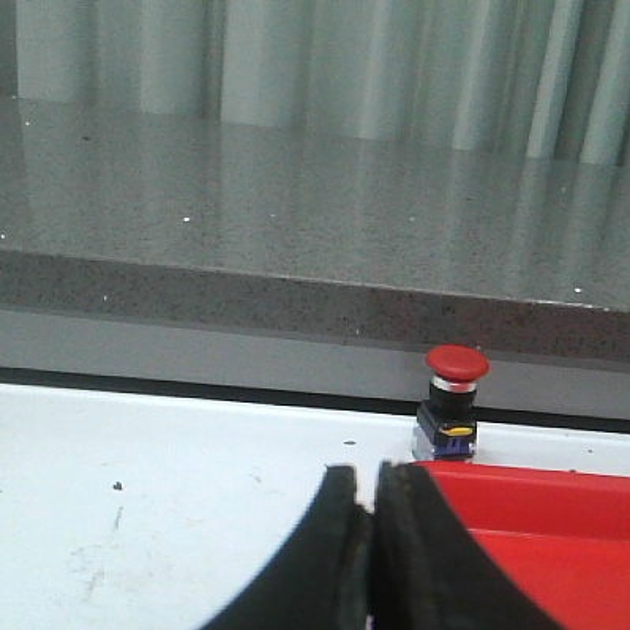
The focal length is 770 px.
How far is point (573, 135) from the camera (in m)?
1.16
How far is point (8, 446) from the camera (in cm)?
46.4
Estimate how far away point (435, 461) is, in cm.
47.6
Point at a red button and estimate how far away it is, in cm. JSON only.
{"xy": [453, 362], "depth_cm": 46.3}
